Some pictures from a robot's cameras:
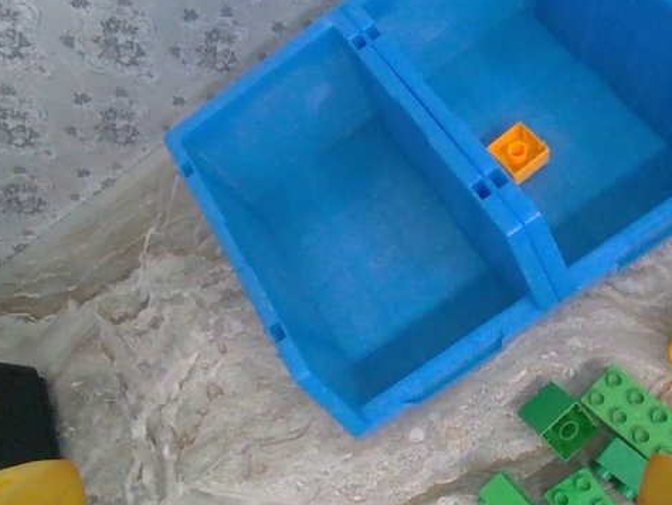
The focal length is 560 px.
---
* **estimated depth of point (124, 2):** 17.3 inches.
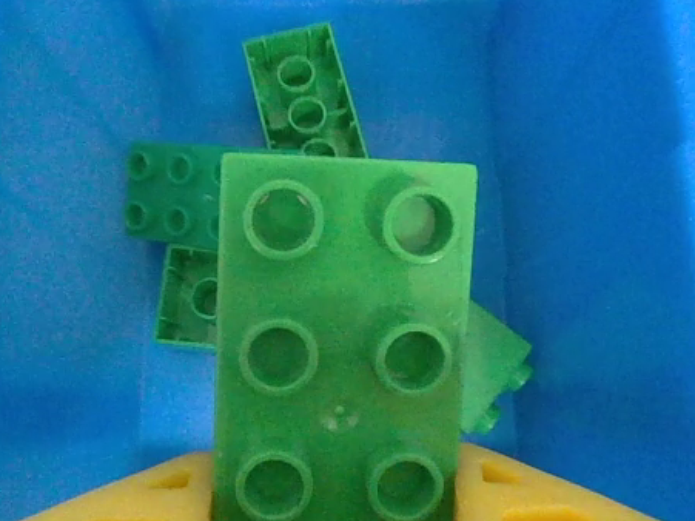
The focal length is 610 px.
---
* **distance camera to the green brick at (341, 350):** 2.9 inches.
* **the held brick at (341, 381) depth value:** 2.9 inches.
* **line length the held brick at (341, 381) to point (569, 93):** 4.6 inches.
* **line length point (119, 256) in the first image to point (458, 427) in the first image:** 13.3 inches.
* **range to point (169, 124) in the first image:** 21.7 inches.
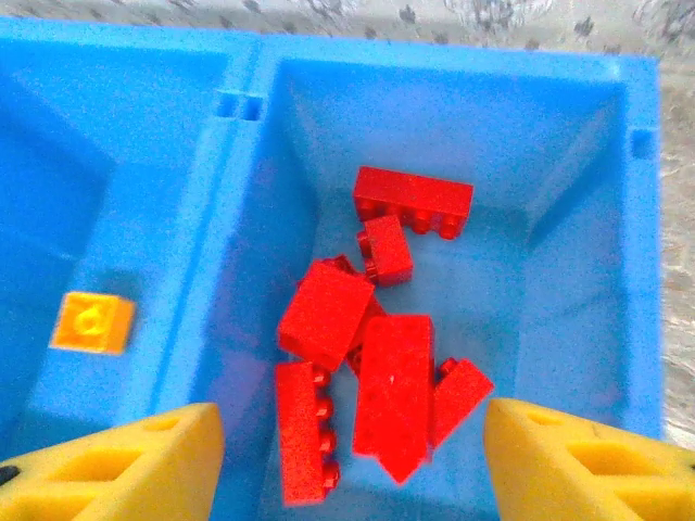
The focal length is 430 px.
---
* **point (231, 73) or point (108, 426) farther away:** Point (108, 426).
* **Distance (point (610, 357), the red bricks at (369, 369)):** 3.8 inches.
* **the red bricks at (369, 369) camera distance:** 7.6 inches.
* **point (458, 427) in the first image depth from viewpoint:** 14.9 inches.
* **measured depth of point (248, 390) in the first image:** 17.2 inches.
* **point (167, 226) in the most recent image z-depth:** 10.8 inches.
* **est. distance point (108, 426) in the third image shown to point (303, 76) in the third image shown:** 8.7 inches.
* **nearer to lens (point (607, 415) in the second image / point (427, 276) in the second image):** Point (427, 276) in the second image.
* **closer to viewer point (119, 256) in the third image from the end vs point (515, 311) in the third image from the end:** Point (515, 311) in the third image from the end.
